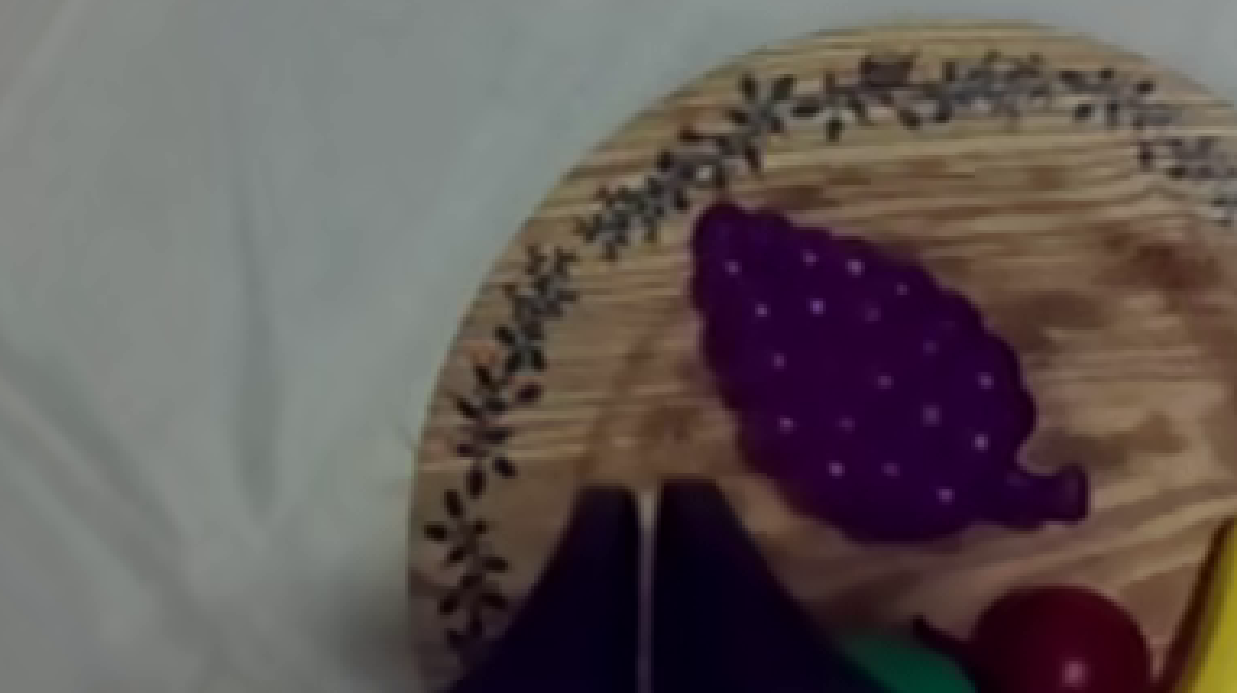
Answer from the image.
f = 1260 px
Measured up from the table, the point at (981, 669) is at 3.2 cm.
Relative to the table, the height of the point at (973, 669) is 3.1 cm.
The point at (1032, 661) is 4.1 cm above the table.
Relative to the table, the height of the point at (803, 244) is 3.6 cm.
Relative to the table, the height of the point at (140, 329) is 0.0 cm.
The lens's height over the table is 38.3 cm.
